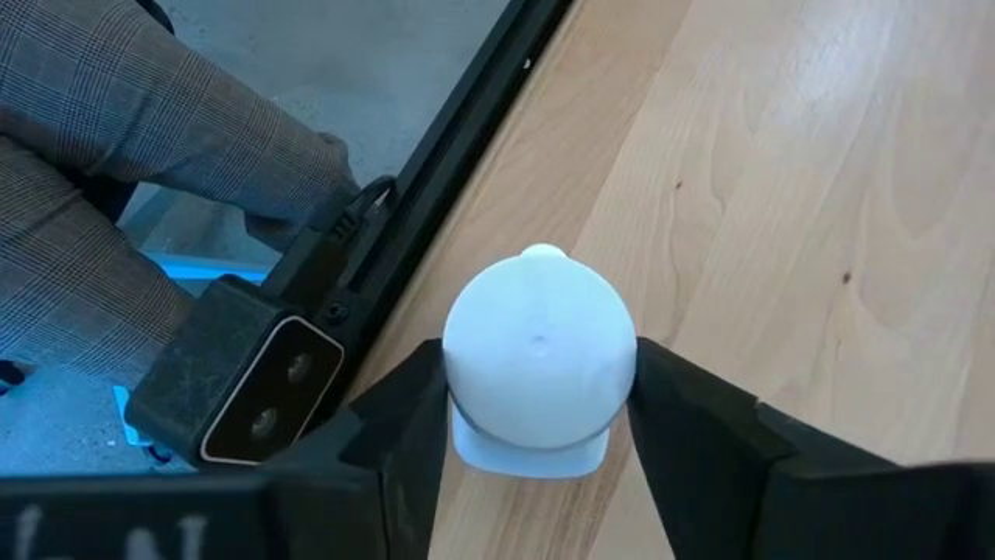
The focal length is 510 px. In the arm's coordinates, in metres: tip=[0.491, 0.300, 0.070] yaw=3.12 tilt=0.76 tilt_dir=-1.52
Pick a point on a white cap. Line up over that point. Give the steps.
White cap: at (541, 361)
Spot straight below the gripper: (544, 366)
Gap right in the image ≈ -0.001 m
Gap up in the image ≈ -0.001 m
Image right, in the arm's axes = (cos(yaw), sin(yaw)) = (cos(3.12), sin(3.12)) = (-1.000, 0.022)
Image up, in the arm's axes = (-sin(yaw), cos(yaw)) = (-0.022, -1.000)
Move = gap right × image right + gap up × image up = -0.001 × (-1.000, 0.022) + (-0.001) × (-0.022, -1.000) = (0.001, 0.001) m
Goal = tip + move = (0.491, 0.300) + (0.001, 0.001) = (0.492, 0.301) m
Distance to move = √(0.001² + 0.001²) = 0.001 m
Lined up before moving (within 0.02 m)? 0.001 < 0.02, so yes
